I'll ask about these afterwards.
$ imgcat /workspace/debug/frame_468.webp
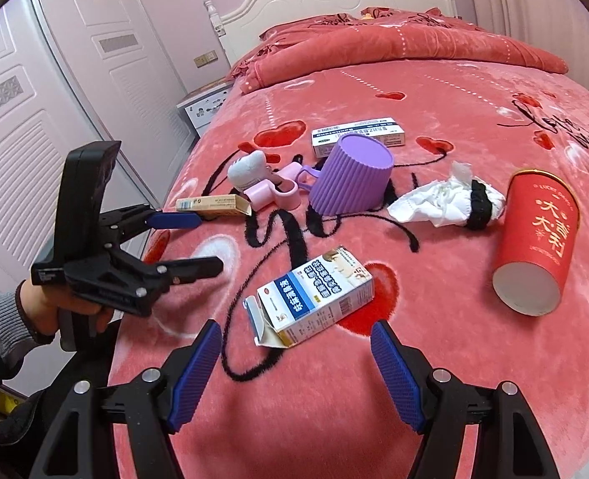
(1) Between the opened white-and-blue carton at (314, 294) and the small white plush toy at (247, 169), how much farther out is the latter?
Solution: Depth difference is 9.8 centimetres.
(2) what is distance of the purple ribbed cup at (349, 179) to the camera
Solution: Depth: 21.0 centimetres.
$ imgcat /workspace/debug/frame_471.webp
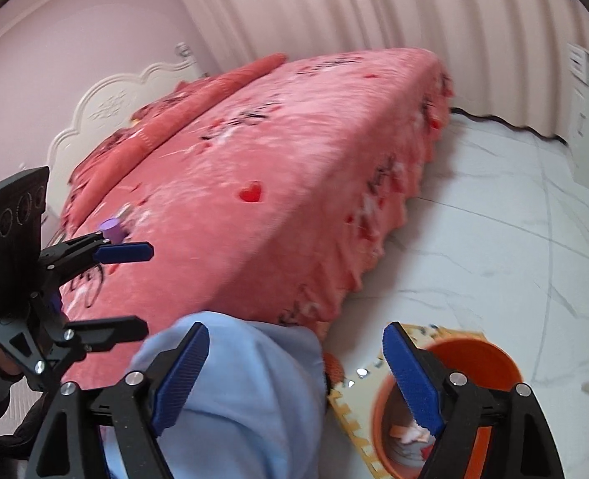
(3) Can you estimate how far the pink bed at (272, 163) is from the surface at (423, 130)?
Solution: Looks like 65.0 centimetres.
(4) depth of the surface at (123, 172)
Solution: It's roughly 95.8 centimetres from the lens.
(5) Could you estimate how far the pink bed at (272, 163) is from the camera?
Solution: The depth is 44.0 centimetres.
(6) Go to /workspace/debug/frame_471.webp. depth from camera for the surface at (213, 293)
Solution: I'd estimate 33.6 centimetres.
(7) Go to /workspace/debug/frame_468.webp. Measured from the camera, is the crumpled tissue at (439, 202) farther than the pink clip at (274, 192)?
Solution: No
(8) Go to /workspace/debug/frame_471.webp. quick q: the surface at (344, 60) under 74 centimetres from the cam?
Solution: No
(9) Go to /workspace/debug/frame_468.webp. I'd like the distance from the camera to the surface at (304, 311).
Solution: About 14.5 centimetres from the camera.
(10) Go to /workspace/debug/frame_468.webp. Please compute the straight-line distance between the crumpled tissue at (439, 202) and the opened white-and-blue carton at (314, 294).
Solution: Close to 11.6 centimetres.
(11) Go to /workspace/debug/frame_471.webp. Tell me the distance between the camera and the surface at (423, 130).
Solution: Roughly 77.4 centimetres.
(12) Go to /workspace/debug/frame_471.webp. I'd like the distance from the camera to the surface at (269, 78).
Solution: The surface at (269, 78) sits about 118.7 centimetres away.
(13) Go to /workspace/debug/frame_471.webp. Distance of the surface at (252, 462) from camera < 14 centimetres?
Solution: No
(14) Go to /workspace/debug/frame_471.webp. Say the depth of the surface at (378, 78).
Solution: Somewhere near 62.4 centimetres.
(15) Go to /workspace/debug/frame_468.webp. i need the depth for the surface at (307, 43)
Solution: The depth is 62.6 centimetres.
